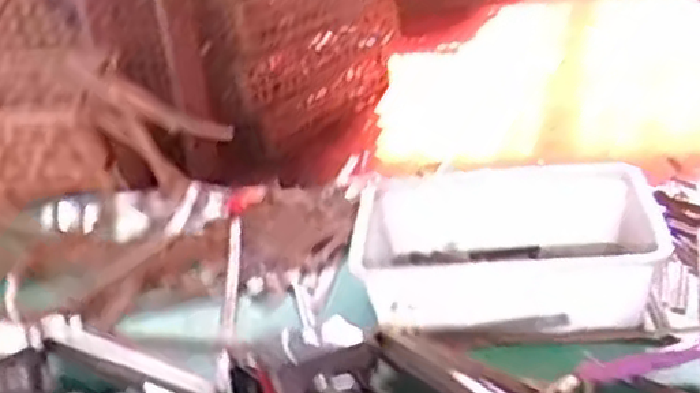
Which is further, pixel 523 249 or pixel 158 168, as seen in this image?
pixel 158 168

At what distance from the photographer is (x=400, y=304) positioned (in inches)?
33.67

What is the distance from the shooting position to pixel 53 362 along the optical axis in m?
0.863

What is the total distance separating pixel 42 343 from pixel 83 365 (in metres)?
0.046

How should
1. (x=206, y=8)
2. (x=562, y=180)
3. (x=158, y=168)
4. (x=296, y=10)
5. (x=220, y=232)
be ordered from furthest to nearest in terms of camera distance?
(x=296, y=10), (x=206, y=8), (x=158, y=168), (x=220, y=232), (x=562, y=180)

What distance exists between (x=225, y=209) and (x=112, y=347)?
1.287 ft

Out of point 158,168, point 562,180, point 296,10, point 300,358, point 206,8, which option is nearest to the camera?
point 300,358

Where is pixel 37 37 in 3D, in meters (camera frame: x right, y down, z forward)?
(-0.764, -0.388, 2.376)

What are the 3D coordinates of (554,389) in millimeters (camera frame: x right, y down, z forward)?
(161, 152, 754)

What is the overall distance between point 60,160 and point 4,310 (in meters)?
0.398

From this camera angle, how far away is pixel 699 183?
3.476 feet

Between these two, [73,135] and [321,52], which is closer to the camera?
[73,135]

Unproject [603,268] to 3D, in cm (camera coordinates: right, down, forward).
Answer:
(20.8, 5.9, 79.1)

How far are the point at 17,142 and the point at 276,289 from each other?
0.571 metres

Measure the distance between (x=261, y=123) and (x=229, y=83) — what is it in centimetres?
17.9

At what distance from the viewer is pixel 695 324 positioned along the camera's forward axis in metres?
0.816

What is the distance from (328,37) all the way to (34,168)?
1.668 m

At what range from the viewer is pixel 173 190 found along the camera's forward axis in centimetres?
131.7

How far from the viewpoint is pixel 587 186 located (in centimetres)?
96.7

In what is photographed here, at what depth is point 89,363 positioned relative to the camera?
0.852 meters

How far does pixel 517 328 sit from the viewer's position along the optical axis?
0.849 m

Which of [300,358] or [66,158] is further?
[66,158]

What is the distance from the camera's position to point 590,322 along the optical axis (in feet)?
2.720
